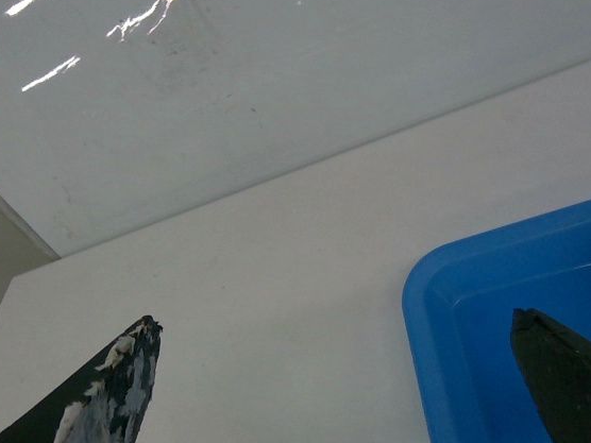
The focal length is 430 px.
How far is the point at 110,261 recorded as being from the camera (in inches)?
18.73

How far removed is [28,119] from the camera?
0.44 m

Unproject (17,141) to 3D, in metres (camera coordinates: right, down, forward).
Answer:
(-0.294, -0.085, 0.459)

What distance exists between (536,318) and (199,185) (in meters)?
0.41

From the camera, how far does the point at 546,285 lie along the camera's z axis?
0.24 meters

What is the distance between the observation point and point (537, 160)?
11.52 inches

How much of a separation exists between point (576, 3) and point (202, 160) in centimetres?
34.2

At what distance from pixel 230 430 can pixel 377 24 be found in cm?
32.3

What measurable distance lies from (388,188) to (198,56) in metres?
0.20

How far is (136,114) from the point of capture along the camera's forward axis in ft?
1.38

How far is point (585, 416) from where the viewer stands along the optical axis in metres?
0.08

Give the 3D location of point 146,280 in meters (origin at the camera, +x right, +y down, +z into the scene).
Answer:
(-0.148, 0.059, 0.426)

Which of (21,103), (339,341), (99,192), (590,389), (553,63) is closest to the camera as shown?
(590,389)

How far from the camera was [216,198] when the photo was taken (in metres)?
0.47

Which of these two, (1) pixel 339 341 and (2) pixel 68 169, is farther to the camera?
(2) pixel 68 169

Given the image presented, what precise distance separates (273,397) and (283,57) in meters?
0.27

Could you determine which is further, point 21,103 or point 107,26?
point 21,103

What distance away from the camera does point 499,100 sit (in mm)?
345

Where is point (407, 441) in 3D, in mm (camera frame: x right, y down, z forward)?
(61, 120, 230)

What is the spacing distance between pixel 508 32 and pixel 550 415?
0.33 meters

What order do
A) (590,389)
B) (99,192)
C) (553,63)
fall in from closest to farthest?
(590,389) → (553,63) → (99,192)

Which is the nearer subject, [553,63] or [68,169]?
[553,63]

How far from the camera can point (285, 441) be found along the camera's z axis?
26.4cm
